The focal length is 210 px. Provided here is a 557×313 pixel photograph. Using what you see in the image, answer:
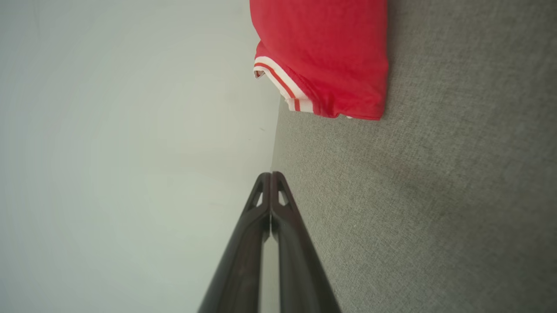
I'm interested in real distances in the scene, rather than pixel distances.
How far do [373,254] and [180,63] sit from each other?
1.697ft

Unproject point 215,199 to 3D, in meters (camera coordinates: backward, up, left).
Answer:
(-0.583, -0.122, 0.170)

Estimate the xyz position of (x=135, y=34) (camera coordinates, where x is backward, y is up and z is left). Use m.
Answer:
(-0.439, 0.253, 0.301)

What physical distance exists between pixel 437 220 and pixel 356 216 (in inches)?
2.56

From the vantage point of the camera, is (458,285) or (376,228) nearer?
(458,285)

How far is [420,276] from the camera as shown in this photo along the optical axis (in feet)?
0.38

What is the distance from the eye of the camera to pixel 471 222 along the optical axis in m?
0.10

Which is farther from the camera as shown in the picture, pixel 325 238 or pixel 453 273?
pixel 325 238

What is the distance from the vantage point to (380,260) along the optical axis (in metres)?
0.14

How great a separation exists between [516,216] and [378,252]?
8.1 cm

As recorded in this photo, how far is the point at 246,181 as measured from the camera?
0.59 metres

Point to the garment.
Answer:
(322,57)

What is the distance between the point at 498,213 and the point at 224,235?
0.62m

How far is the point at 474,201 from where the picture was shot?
0.310 feet

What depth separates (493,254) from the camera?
85 mm

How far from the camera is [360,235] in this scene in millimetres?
163

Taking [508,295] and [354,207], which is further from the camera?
[354,207]

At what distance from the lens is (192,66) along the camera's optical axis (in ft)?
1.59
